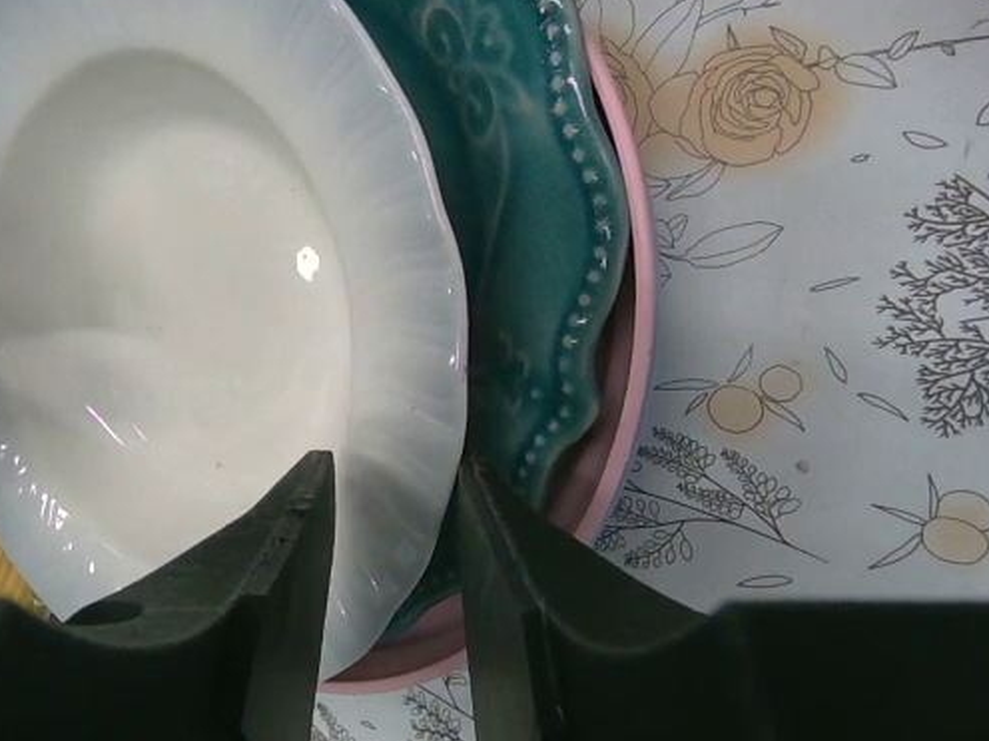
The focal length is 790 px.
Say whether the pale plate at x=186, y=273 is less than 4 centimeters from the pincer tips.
no
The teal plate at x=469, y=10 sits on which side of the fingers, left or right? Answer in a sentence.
From the hand's current position, the teal plate at x=469, y=10 is to the right.
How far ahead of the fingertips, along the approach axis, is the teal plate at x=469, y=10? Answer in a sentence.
In the pointing direction, the distance still to close between the jaws and the teal plate at x=469, y=10 is 6.8 centimeters.
